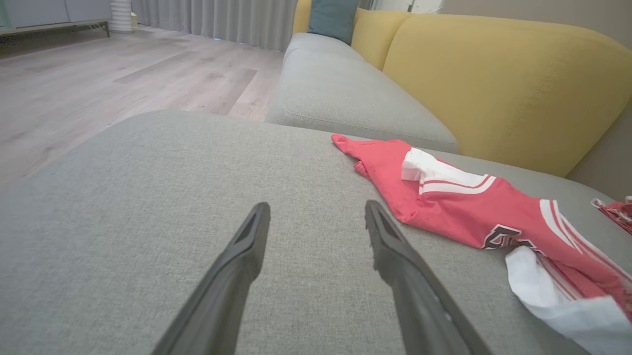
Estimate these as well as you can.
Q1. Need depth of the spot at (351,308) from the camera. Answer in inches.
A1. 7.3

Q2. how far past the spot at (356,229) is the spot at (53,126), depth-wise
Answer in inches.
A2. 26.2

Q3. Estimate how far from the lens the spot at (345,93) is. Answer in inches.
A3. 28.3

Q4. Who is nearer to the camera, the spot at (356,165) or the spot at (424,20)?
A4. spot at (356,165)

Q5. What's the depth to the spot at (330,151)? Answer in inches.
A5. 14.8

